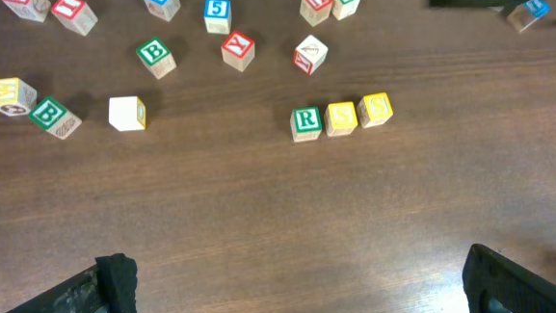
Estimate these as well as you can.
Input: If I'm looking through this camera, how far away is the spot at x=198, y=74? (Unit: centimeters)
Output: 40.1cm.
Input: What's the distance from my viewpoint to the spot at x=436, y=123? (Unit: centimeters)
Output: 40.0cm.
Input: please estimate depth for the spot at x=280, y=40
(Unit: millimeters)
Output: 421mm.
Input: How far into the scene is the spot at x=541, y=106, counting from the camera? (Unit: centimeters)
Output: 41.6cm.
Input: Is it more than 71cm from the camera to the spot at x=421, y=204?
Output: No.
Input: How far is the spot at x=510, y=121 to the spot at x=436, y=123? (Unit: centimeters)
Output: 10.6cm.
